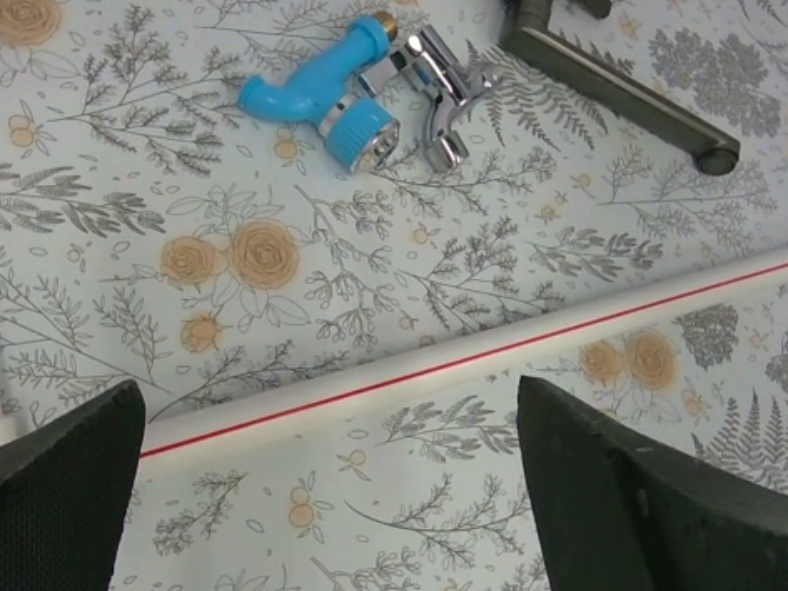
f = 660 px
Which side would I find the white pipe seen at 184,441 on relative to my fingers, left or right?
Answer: left
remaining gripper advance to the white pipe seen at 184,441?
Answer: about 6.6 centimeters
